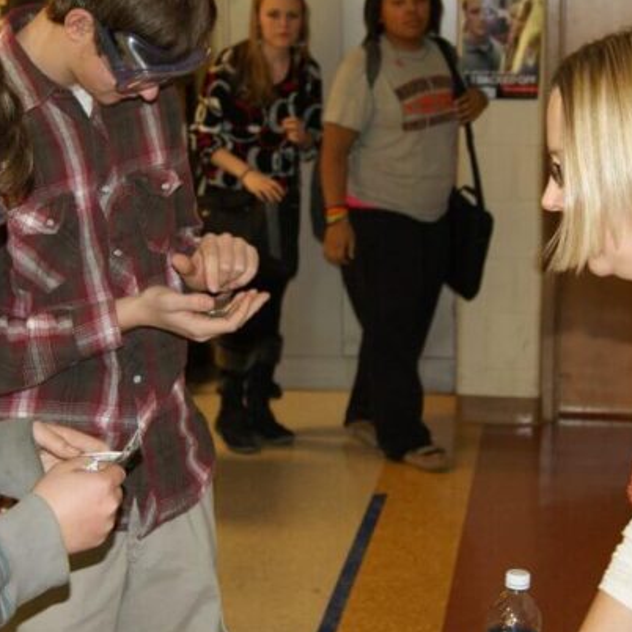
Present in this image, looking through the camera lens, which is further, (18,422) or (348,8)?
(348,8)

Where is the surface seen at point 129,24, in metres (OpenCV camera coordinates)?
(-0.27, -0.42, 2.04)

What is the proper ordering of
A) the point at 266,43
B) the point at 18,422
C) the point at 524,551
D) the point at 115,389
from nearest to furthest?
the point at 18,422
the point at 115,389
the point at 524,551
the point at 266,43

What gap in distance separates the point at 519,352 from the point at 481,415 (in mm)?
309

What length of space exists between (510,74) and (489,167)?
0.38 meters

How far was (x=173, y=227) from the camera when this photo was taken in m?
2.36

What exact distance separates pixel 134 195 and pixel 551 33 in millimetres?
3740

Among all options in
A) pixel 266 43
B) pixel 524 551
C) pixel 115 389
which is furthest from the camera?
pixel 266 43

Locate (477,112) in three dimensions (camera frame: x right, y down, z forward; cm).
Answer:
(63, -79, 550)

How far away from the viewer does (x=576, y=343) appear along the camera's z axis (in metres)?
5.92

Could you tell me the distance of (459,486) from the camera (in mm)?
5063

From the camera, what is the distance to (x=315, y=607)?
3.99m

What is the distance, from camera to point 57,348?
2100mm

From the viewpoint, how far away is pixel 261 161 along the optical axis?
5.31 metres

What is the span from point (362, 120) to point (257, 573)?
5.96 feet

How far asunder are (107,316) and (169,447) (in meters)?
0.27

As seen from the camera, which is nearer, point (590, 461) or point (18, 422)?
point (18, 422)

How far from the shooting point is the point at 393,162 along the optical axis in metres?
5.22

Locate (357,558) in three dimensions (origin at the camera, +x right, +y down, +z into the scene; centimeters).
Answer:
(13, 75, 436)

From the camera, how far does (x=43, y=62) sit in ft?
7.01

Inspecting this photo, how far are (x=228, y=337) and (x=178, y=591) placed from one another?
306 cm

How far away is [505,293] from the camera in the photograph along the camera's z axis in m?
5.84

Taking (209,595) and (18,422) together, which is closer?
(18,422)
